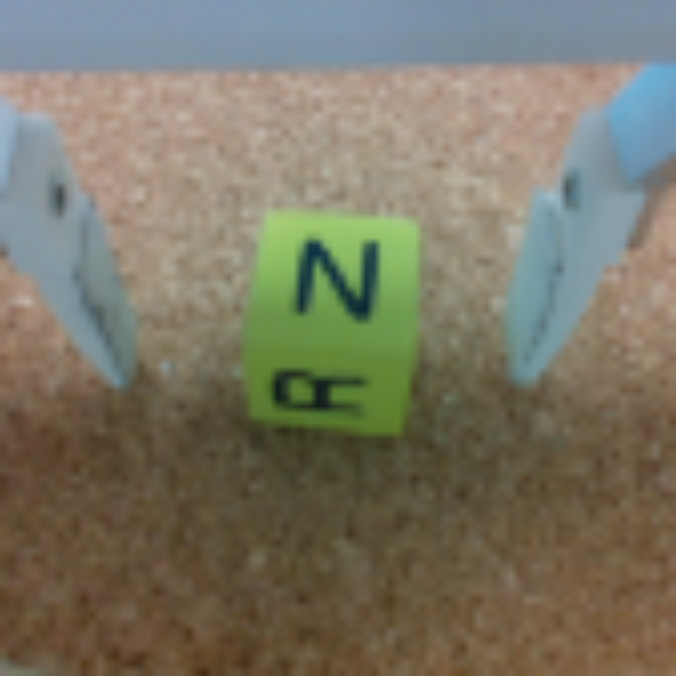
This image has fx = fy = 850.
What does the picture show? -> A yellow-green block with dark letters sits on a speckled brown surface between two pale gripper fingers.
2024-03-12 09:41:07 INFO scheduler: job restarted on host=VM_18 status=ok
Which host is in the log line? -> VM_18
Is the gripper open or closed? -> The gripper is open.
Any idea how far the spot at 301,430 is from the yellow block at pixel 333,317? -> I'd say 36 mm.
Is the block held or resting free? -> Resting free
What's the depth of the yellow block at pixel 333,317 in this frame? -> Its depth is about 167 mm.
